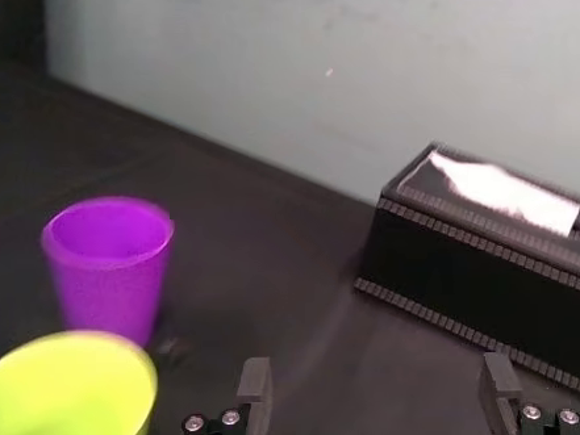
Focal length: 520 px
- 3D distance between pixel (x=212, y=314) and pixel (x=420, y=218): 15.9 centimetres
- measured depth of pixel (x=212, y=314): 36.9 centimetres
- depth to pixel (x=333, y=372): 33.9 centimetres
